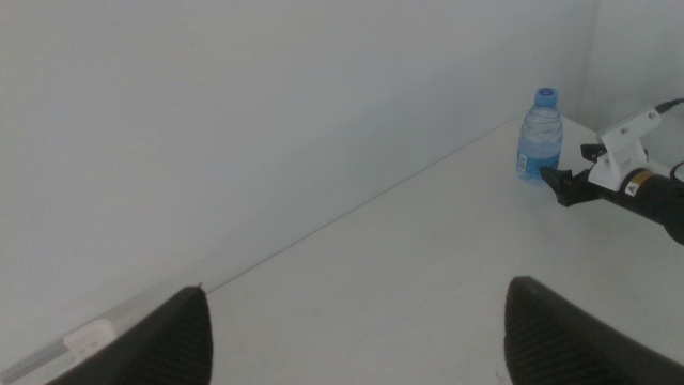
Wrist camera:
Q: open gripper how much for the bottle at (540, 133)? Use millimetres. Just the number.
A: 63
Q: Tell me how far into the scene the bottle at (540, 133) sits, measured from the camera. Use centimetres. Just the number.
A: 74.6
